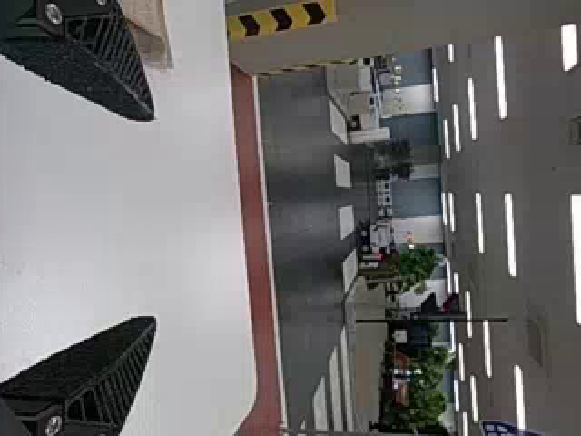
> am i right that the towel at x=153, y=33 is further from camera than the spot at pixel x=409, y=208
nope
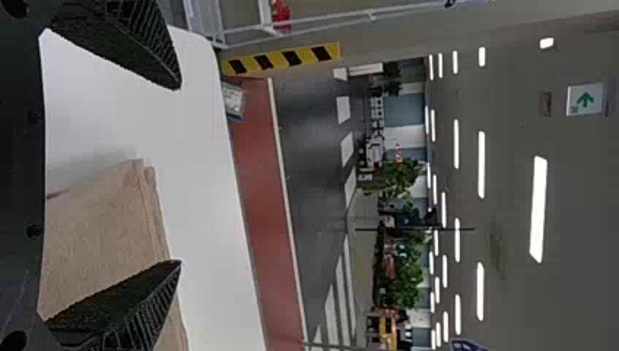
> am i right that the spot at pixel x=466, y=122 is further from camera than the green arrow sign at x=584, y=100
yep
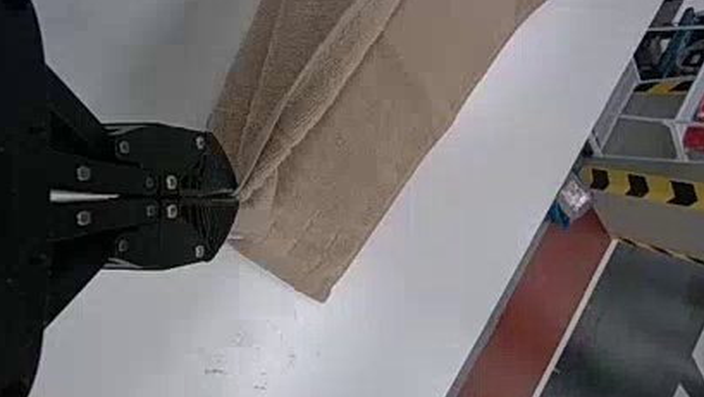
> am i right that the towel at x=362, y=145 is further from camera than the spot at pixel x=513, y=105
nope
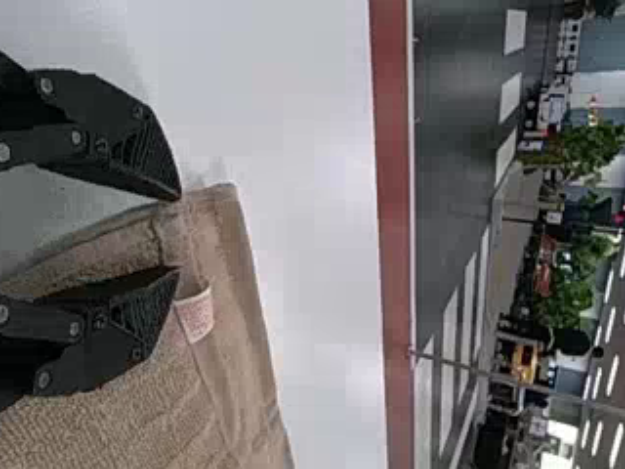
> am i right that the spot at pixel x=616, y=180 is further from camera than the spot at pixel x=397, y=385
yep
